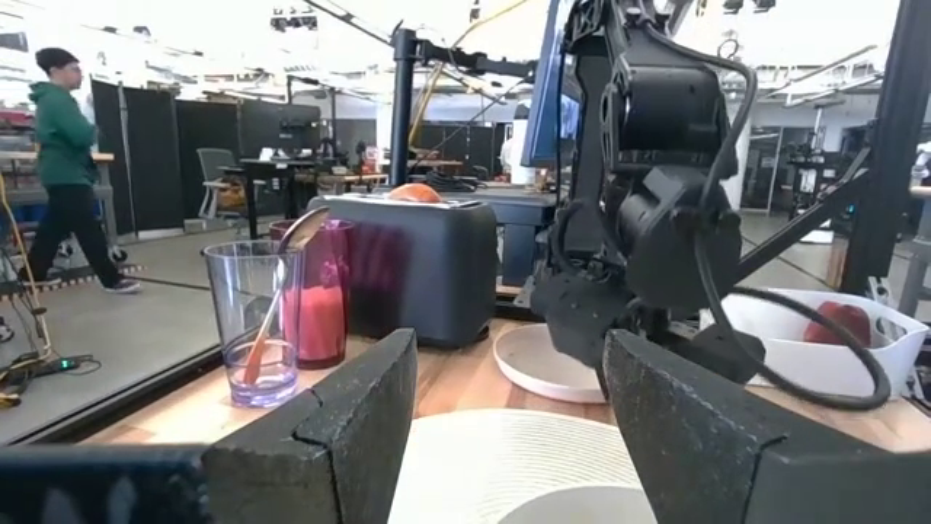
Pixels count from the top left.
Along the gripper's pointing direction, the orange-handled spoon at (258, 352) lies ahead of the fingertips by 288 mm.
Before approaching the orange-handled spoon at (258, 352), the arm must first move 209 mm left and 171 mm down.
